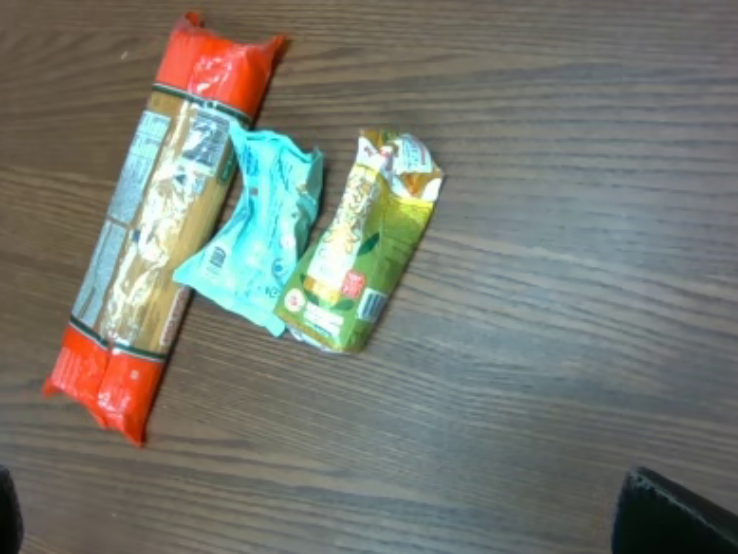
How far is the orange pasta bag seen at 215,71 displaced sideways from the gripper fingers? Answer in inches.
It's 3 in left.

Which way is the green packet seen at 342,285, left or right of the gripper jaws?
Right.

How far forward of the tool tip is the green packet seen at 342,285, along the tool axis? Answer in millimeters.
260 mm along the approach axis.

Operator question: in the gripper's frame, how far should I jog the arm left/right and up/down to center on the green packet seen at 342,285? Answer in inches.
The gripper should go 1 in right and 3 in down.

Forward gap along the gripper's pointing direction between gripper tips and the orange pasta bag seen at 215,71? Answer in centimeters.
About 38 cm, forward only.

